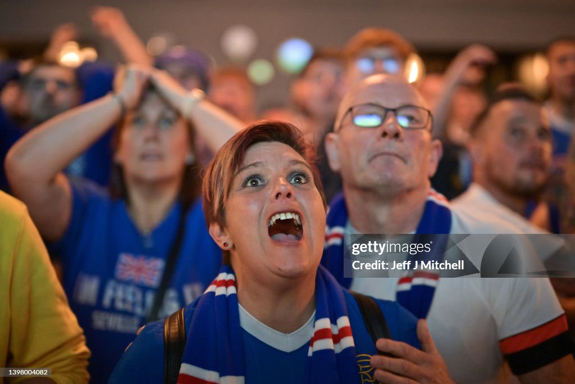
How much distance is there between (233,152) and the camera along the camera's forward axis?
165 cm

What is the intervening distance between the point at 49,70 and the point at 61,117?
1.15 m

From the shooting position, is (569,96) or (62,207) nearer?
(62,207)

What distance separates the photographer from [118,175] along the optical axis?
2.70 metres

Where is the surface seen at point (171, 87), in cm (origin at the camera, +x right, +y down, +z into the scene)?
(-56, -50, 256)

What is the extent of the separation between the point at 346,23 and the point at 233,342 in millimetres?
7224

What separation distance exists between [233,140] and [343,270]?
70 cm

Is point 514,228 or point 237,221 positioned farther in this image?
point 514,228

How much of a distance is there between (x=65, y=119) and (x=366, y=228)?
135 cm

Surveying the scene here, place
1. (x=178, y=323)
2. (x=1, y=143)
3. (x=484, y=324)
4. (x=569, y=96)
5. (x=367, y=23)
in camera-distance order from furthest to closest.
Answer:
(x=367, y=23), (x=569, y=96), (x=1, y=143), (x=484, y=324), (x=178, y=323)

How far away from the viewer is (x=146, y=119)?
257 cm

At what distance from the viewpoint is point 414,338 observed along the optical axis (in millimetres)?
1657

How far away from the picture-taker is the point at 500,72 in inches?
329

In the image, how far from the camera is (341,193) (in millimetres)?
2436

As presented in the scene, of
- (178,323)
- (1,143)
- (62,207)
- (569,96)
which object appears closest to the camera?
(178,323)

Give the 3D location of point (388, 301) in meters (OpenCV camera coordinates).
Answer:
(0.33, 0.36, 1.75)

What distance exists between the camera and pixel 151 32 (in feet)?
25.5

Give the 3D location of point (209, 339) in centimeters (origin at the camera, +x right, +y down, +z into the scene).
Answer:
(-22, 41, 149)

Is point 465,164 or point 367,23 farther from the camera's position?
point 367,23

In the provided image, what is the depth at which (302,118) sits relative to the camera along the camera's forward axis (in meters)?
3.57

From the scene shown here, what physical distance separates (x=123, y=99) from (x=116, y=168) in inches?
17.8

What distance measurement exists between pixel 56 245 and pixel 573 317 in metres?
2.35

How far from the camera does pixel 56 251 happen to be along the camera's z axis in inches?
91.5
